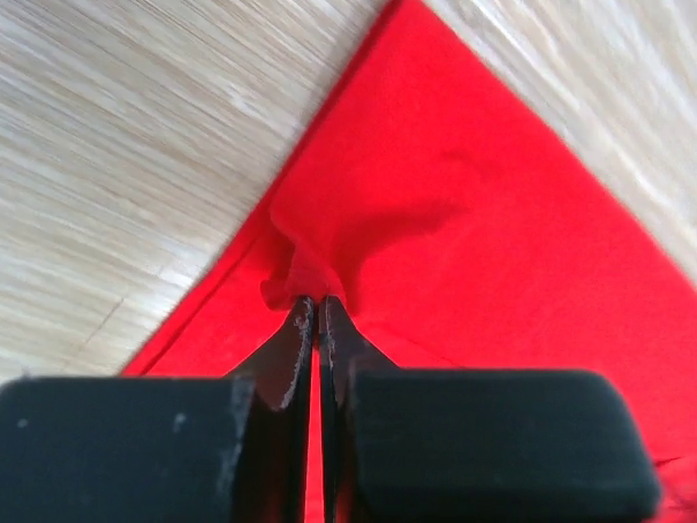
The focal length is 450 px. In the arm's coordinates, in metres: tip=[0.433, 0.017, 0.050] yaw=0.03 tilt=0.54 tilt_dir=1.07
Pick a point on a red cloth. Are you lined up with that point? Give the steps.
Red cloth: at (426, 203)
Going straight down, the gripper lands at: (301, 274)
Gap right in the picture ≈ 0.055 m
Gap up in the picture ≈ 0.020 m
Picture right, in the arm's axes = (cos(yaw), sin(yaw)) = (cos(0.03), sin(0.03)) = (1.000, 0.030)
Picture up, in the arm's axes = (-sin(yaw), cos(yaw)) = (-0.030, 1.000)
Move = gap right · picture right + gap up · picture up = 0.055 · (1.000, 0.030) + 0.020 · (-0.030, 1.000) = (0.054, 0.022) m
Target = tip + move = (0.433, 0.017) + (0.054, 0.022) = (0.487, 0.039) m
Distance to move = √(0.054² + 0.022²) = 0.058 m
Lined up (within 0.02 m)? 0.058 ≥ 0.02, so no
